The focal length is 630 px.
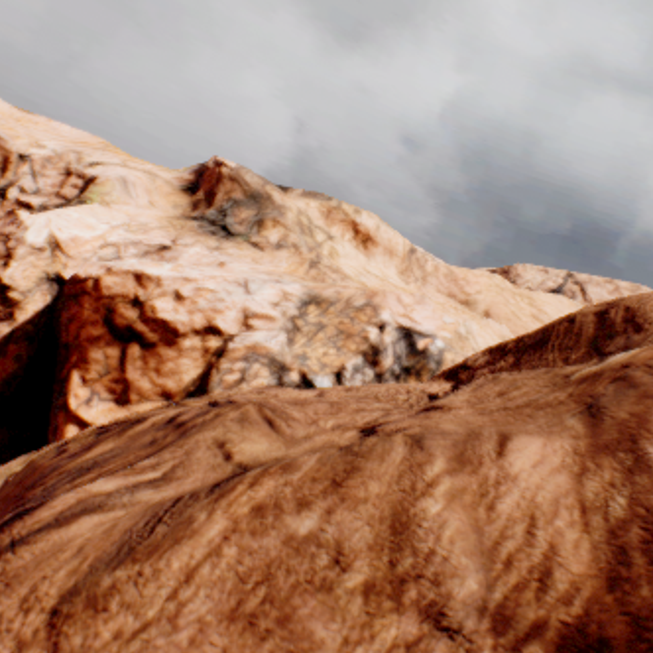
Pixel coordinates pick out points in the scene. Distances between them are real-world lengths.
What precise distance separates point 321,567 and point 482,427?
3027 millimetres

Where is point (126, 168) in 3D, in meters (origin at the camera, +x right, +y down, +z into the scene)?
(-11.88, -9.72, 38.60)

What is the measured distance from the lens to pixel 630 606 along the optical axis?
4945 millimetres

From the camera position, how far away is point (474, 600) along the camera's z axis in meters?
5.28

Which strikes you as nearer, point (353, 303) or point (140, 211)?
point (353, 303)

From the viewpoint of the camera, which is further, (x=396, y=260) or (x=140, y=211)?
(x=396, y=260)

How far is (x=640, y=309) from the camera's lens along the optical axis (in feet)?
40.9

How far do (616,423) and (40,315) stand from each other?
88.7ft

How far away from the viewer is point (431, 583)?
5.41m

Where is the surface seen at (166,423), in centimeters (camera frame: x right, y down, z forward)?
(-244, 143, 1066)

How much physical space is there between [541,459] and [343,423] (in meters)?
3.49

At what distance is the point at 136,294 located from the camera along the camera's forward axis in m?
26.1

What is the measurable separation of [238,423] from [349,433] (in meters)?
1.52

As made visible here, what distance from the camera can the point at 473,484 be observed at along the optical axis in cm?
609

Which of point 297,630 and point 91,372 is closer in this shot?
point 297,630

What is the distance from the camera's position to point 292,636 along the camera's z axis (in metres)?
5.20

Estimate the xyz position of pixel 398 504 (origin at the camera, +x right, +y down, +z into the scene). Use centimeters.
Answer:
(67, 154, 590)

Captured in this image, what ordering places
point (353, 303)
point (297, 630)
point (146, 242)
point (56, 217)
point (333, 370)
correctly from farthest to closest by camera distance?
point (146, 242) → point (56, 217) → point (353, 303) → point (333, 370) → point (297, 630)

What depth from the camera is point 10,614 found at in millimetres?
5987

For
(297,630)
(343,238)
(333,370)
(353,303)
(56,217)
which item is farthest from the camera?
(343,238)

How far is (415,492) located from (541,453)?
5.12 ft

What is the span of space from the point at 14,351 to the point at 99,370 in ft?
14.4

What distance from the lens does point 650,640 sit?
187 inches
